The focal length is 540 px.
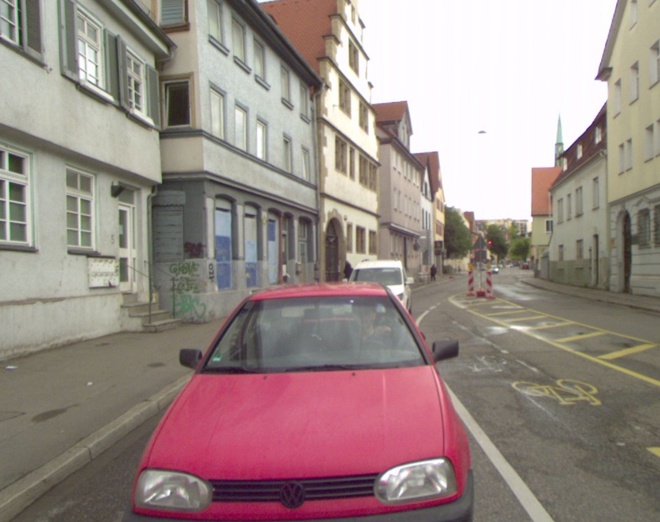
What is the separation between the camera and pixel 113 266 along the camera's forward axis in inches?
476

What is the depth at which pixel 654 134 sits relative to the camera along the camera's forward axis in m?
21.3

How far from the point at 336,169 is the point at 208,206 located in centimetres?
1225

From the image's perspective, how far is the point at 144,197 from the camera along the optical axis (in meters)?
13.8

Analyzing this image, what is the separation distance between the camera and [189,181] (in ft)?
47.6

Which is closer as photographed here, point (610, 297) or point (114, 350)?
point (114, 350)

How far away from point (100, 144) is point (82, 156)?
709 mm

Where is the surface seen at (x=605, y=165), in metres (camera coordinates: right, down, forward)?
(14.29, -4.91, 27.14)

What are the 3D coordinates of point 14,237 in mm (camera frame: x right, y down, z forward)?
(-5085, -371, 9313)

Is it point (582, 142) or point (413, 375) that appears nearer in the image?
point (413, 375)

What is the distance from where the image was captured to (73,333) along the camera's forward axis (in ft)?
34.6

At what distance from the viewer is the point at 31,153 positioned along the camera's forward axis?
963 centimetres

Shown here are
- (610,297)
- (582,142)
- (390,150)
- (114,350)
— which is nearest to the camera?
(114,350)

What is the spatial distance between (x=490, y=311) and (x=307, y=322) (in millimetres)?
15849

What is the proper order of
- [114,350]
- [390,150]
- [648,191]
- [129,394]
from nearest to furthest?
[129,394], [114,350], [648,191], [390,150]

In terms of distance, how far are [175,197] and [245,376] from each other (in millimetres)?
10877

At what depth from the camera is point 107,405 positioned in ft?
21.3

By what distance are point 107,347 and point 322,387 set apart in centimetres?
892

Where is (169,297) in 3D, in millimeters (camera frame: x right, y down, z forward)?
(-4181, 984, 14771)

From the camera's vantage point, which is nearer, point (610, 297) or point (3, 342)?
point (3, 342)

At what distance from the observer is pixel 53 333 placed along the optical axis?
9881mm

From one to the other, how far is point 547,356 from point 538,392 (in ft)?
9.35

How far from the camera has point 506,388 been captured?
277 inches
